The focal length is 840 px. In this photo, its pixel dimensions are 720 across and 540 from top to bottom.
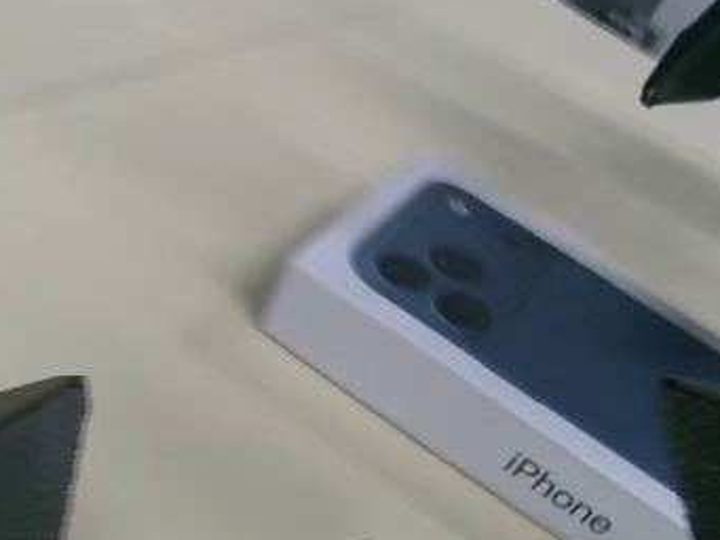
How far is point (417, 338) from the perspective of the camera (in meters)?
0.21

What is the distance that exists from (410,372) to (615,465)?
0.177 feet

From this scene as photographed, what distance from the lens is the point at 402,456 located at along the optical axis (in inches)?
8.42

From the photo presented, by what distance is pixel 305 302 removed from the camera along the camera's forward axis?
22.0 cm

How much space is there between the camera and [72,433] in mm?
92

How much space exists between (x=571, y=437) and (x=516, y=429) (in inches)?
0.52

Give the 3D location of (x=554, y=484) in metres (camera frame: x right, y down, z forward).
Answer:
(0.048, 0.053, 0.206)

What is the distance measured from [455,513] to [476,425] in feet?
0.07

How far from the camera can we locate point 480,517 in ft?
0.68

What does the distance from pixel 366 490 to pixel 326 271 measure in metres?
0.06

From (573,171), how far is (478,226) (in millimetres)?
161

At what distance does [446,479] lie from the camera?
0.703 ft

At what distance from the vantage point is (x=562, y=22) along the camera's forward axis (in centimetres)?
61.5

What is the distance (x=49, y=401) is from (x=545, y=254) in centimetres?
20.5

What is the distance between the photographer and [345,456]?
20.6cm

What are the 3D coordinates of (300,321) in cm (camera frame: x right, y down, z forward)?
(-1.6, 1.4, 22.2)

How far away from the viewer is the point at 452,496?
0.691ft

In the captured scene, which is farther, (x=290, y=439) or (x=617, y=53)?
(x=617, y=53)

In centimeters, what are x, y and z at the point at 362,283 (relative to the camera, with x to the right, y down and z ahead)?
(0.0, 0.4, 22.0)
